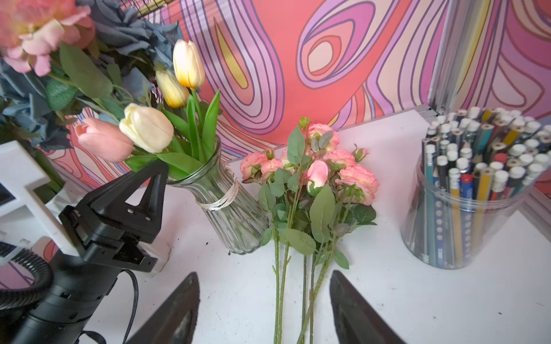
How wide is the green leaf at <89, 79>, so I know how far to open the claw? Just about 1.0 inches.
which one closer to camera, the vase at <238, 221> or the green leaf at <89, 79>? The nearer one is the green leaf.
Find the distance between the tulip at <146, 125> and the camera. Estimated at 7.1 inches.
